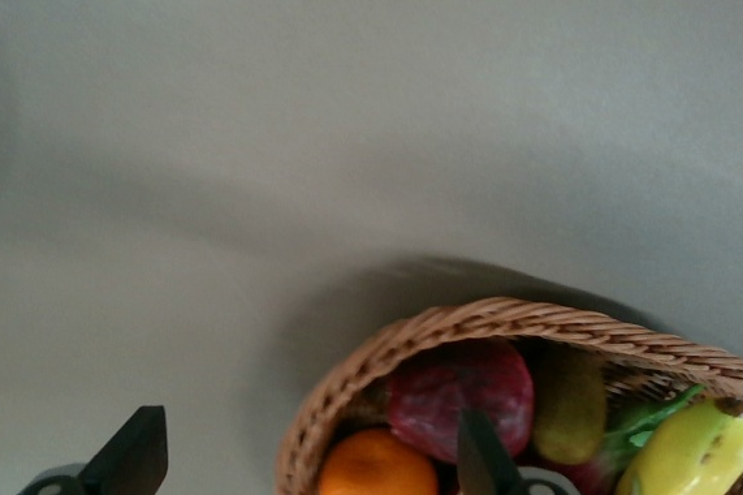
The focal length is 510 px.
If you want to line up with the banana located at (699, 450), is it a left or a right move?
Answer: In the photo, the banana located at (699, 450) is found to the right of the gripper.
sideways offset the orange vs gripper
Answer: To line the gripper up with the orange, it needs to move 1.2 inches to the right.
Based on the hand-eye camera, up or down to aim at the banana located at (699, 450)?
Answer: The gripper, to aim squarely at the banana located at (699, 450), must move in the image down.
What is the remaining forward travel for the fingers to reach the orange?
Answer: Only counting the approach direction, the orange is forward of the fingertip plane by 4.7 inches.
